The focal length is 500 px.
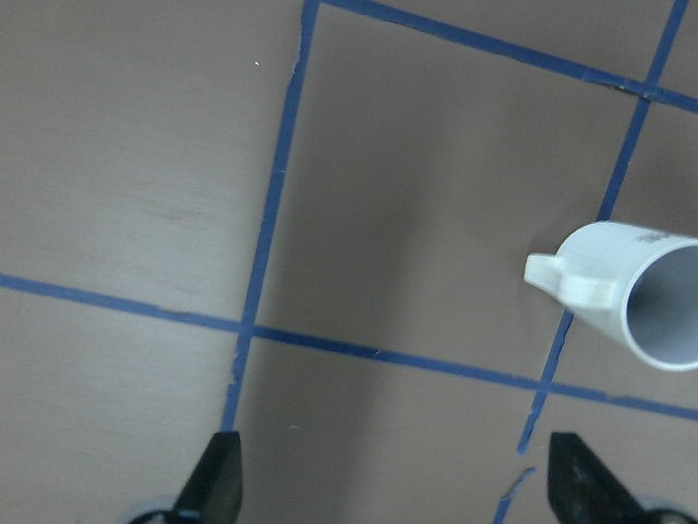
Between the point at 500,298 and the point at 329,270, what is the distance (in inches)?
6.08

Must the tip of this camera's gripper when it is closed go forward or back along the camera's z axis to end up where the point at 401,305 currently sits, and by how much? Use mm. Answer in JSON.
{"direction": "forward", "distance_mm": 288}

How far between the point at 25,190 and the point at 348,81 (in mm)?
278

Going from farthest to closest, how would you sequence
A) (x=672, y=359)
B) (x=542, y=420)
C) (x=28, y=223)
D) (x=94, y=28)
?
1. (x=542, y=420)
2. (x=28, y=223)
3. (x=94, y=28)
4. (x=672, y=359)

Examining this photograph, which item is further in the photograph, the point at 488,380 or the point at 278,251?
the point at 488,380

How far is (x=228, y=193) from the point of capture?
1.379 feet

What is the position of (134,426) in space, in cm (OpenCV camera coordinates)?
(-20.2, 15.2, 46.3)

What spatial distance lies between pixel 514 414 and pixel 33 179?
470mm

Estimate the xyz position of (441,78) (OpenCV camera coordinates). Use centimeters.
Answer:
(7.0, -14.8, 40.7)

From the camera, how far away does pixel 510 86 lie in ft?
1.349

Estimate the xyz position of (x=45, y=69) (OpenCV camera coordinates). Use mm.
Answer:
(-241, -150, 392)

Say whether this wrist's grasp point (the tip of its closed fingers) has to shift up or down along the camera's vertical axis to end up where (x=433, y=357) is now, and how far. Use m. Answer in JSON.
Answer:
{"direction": "down", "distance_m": 0.030}

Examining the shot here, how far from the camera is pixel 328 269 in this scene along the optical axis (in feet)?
1.439

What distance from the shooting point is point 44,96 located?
0.397 metres

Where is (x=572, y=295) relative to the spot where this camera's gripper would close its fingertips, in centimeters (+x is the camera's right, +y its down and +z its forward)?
(14.5, -3.4, 20.2)

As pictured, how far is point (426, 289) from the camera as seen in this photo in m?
0.447

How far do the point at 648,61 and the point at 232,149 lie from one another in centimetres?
34.7

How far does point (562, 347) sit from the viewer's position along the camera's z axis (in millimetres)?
465

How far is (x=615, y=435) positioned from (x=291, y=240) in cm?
36.5

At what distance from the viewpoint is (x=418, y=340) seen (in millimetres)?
457

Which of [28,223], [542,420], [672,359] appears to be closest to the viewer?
[672,359]

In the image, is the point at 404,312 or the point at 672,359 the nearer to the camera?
the point at 672,359

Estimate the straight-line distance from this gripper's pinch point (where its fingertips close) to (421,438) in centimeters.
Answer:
34.2

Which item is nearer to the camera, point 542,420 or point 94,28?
point 94,28

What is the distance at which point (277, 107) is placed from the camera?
0.407 meters

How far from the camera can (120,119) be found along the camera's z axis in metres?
0.403

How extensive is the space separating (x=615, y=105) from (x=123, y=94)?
1.314 ft
